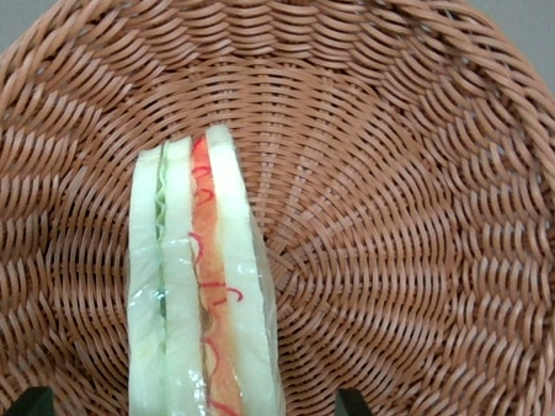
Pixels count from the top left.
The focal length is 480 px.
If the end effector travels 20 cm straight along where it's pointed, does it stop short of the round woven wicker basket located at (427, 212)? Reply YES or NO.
NO
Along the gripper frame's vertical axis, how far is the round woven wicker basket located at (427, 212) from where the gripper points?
Up by 5.3 cm
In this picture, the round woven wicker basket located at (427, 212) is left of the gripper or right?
Right
